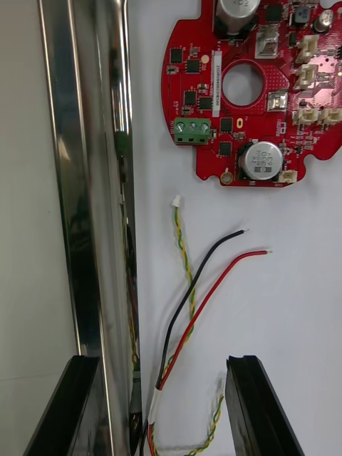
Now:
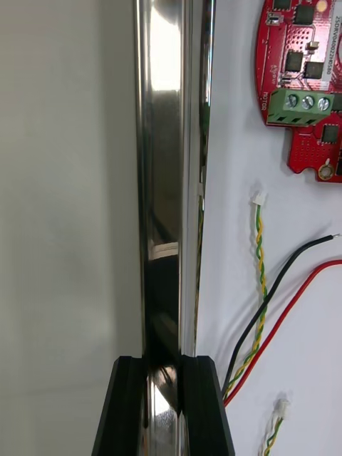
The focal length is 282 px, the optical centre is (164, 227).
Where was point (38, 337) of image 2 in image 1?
[57, 326]
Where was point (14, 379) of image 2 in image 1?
[39, 363]
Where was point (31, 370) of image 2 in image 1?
[52, 355]
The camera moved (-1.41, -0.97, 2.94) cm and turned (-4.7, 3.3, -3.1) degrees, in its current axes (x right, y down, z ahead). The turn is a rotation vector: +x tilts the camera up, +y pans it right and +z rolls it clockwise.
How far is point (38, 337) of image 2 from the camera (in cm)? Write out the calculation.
Same point in image 1: (57, 326)
Lens distortion: small
Corrected for the turn = (57, 326) rotated by (4.7, -3.3, 3.1) degrees = (36, 296)
Shift in y = 296 - 337 = -41 px
Pixels from centre = 296 - 227 = 69 px
Depth = (focal length · move down - pixels from centre · move ahead) / shift = (282 · (-0.97) - 69 · 2.94) / (-41) = (-273.54 - 202.86) / (-41) = -476.4 / (-41) = 11.6 cm
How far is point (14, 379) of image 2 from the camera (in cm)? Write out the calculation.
Same point in image 1: (39, 363)
Lens distortion: small
Corrected for the turn = (39, 363) rotated by (4.7, -3.3, 3.1) degrees = (17, 332)
Shift in y = 332 - 379 = -47 px
Pixels from centre = 332 - 227 = 105 px
Depth = (focal length · move down - pixels from centre · move ahead) / shift = (282 · (-0.97) - 105 · 2.94) / (-47) = (-273.54 - 308.7) / (-47) = -582.24 / (-47) = 12.4 cm
